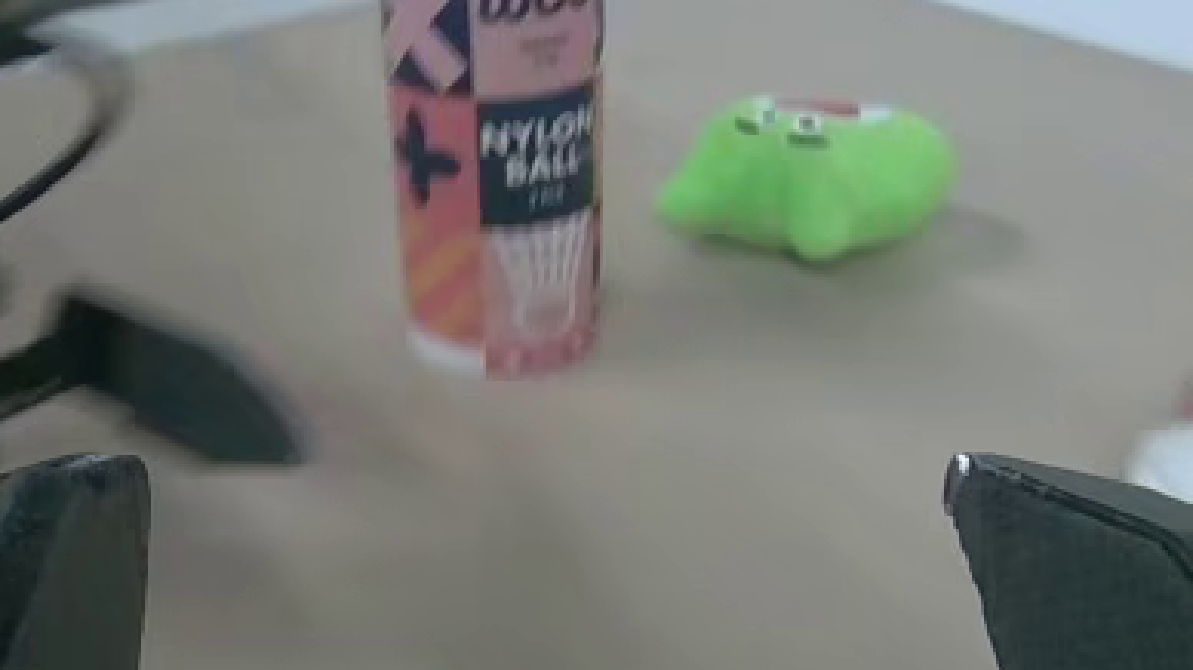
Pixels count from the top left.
Planning a pinch grasp on the green toy: how wide is it? [mm]

56 mm

How big is the green toy along its longest side? [mm]

90 mm

depth from camera for the green toy
[mm]

410 mm

